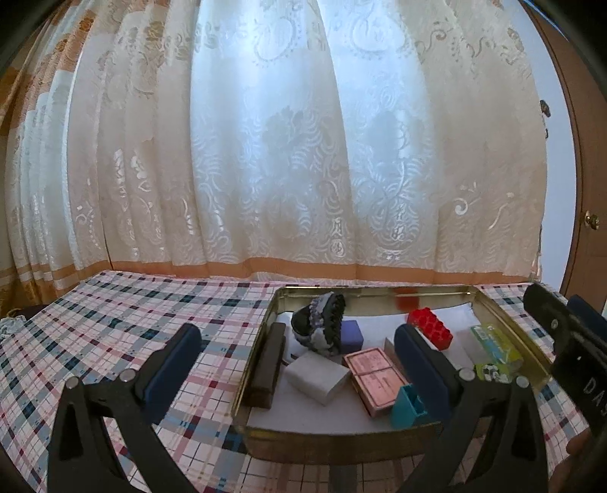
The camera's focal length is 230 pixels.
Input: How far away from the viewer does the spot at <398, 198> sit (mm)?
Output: 342 millimeters
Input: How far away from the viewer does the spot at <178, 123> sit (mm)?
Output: 323 millimeters
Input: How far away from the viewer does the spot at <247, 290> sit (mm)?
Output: 387 millimeters
